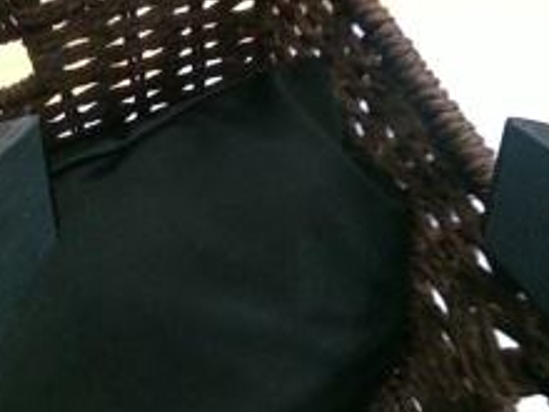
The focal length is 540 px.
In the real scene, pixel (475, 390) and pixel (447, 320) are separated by 0.02 meters, point to point.
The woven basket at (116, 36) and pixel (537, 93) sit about 0.21 meters from each other.
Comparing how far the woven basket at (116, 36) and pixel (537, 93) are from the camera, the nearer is the woven basket at (116, 36).
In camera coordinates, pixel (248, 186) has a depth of 0.15 meters.
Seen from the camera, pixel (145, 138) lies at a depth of 0.16 meters.
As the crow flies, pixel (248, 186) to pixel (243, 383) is 0.05 meters.
